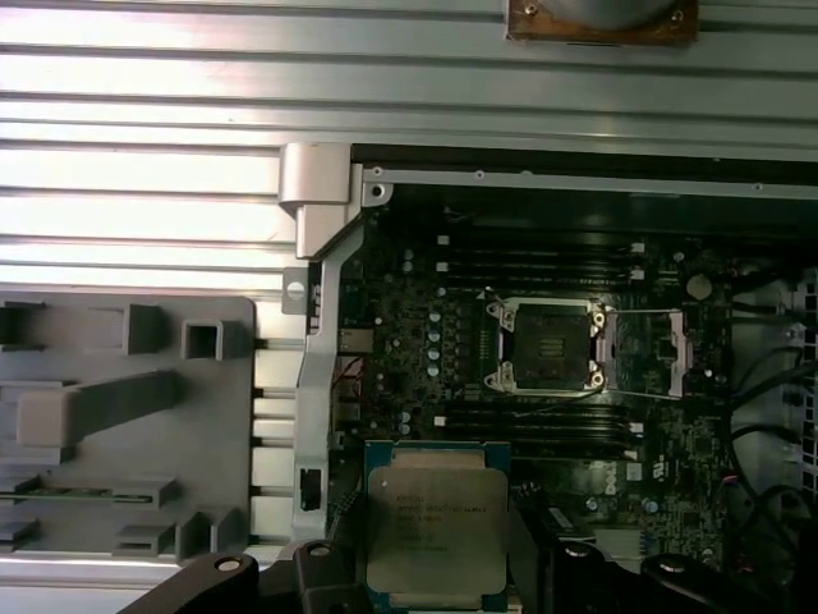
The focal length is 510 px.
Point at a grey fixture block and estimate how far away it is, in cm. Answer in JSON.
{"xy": [55, 418], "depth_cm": 26.7}
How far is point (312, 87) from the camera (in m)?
0.419
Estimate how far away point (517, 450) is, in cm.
38.9
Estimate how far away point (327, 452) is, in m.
0.244
